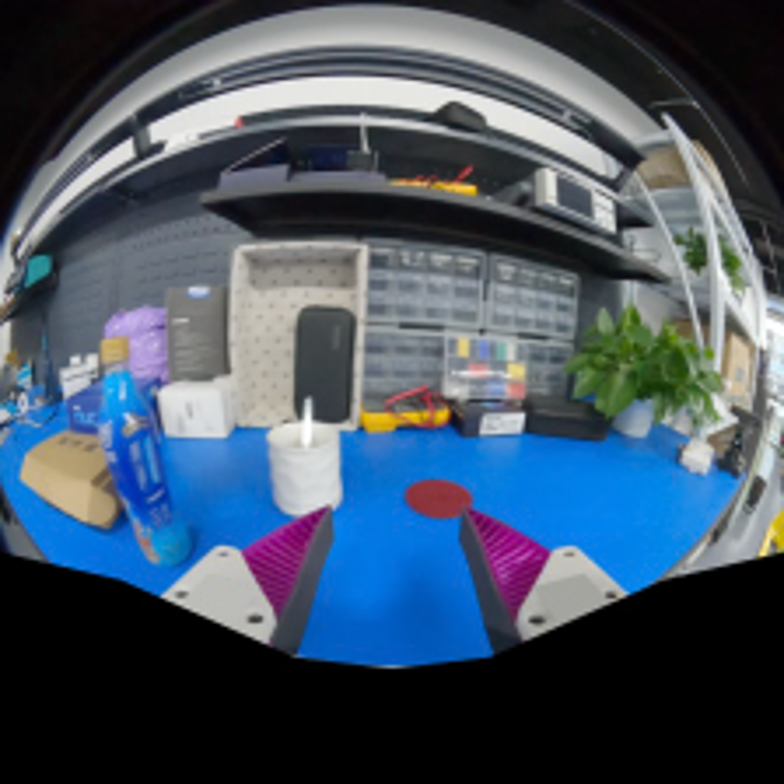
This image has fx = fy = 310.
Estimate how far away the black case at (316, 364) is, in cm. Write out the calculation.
True size ≈ 10.4 cm
Edge pixels: (295, 364), (351, 364)
Apparent size = 351 − 295 = 56 px
Depth = focal length × true size / apparent size = 310 × 10.4 / 56 = 57.6 cm
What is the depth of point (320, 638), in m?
0.17
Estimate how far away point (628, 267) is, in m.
0.61
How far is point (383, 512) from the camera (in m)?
0.35
